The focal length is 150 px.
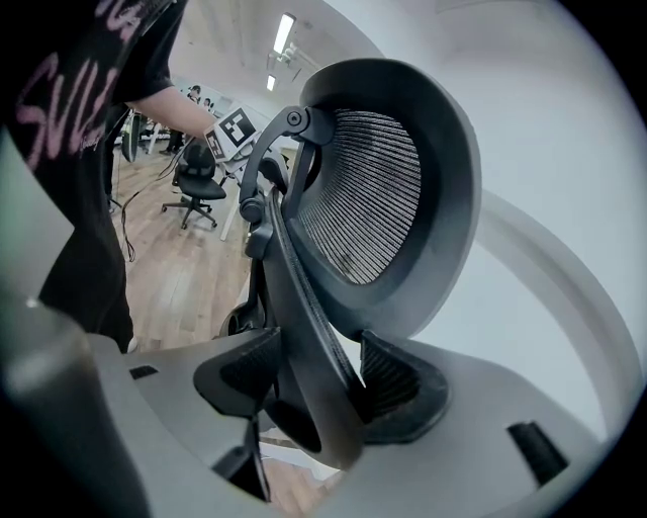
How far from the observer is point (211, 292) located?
3.589 ft

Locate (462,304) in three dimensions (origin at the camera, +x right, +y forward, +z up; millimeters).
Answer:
(582, 498, -198)

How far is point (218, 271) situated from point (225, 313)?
0.44 metres

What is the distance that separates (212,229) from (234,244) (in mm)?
338

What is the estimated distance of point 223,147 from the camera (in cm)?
19.8

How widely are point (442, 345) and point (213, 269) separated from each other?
174.2 cm

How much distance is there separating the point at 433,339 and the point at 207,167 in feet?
8.43

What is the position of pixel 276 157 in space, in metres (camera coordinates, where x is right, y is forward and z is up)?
(-0.102, 0.286, 0.214)

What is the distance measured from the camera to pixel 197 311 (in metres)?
0.91

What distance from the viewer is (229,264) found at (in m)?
1.44

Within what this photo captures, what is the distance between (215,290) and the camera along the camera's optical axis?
1.13m

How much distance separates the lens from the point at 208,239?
1.46 meters

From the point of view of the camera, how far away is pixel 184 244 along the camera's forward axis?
1.19 m

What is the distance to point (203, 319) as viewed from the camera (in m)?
0.90

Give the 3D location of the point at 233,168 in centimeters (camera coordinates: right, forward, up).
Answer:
(-17.1, 24.0, 16.7)

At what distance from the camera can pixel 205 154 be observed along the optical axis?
1.32 meters
